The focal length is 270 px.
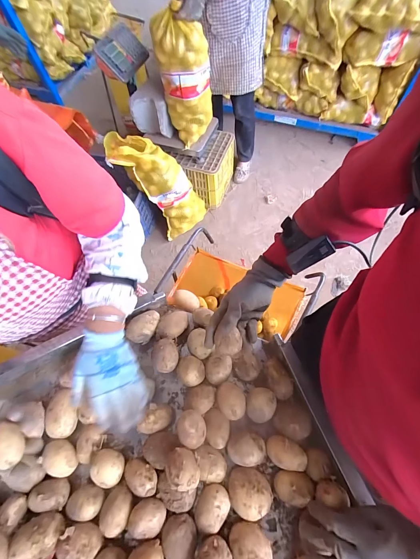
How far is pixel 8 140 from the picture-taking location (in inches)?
11.37

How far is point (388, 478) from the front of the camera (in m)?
0.278

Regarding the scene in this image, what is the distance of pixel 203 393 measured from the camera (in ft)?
1.641

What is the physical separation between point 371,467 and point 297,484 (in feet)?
0.561

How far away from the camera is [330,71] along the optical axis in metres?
1.598

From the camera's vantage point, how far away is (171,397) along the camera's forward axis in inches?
20.96

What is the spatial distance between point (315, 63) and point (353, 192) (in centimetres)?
173.1

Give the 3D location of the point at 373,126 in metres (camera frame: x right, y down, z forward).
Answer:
(1.099, -1.032, 1.798)

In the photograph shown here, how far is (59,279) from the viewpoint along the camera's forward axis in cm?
41.6

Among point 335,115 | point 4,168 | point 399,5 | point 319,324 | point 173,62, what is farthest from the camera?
point 335,115

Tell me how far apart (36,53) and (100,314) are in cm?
267.3

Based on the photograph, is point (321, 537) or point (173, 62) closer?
point (321, 537)

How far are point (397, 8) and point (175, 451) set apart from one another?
2.016 meters

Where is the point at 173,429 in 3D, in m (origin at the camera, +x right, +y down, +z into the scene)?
(-0.070, 0.285, 0.506)

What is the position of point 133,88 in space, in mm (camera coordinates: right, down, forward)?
(-397, -984, 1373)

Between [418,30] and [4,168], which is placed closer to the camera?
[4,168]

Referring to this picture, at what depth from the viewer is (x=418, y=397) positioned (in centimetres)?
17.7

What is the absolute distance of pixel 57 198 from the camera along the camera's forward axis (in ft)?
1.183

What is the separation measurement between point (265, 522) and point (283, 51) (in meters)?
2.256

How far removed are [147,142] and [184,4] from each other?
52.1cm

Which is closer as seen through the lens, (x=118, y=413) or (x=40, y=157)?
(x=40, y=157)

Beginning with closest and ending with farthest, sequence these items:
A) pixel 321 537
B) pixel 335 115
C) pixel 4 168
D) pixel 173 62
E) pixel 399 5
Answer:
pixel 4 168
pixel 321 537
pixel 173 62
pixel 399 5
pixel 335 115

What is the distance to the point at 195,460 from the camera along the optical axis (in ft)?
1.376
